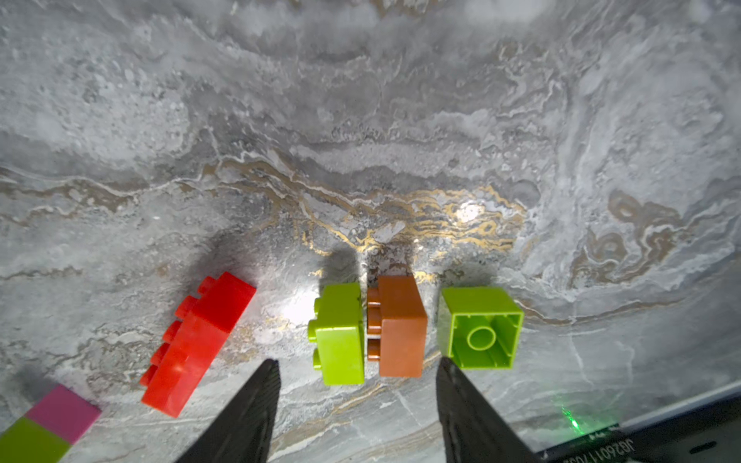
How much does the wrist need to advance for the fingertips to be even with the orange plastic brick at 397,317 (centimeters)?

Roughly 2.0 cm ahead of the tips.

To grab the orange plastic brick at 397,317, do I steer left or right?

That's right.

